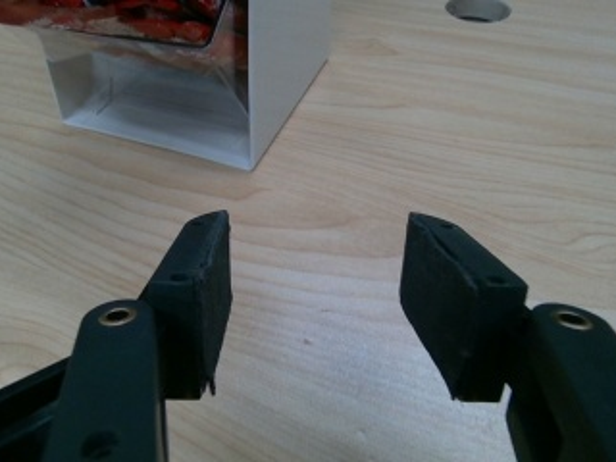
Is there a white box in this image? Return a boolean. true
Tell me the distance from the viewpoint to pixel (108, 212). Tell me briefly. I'd say 0.21 m.
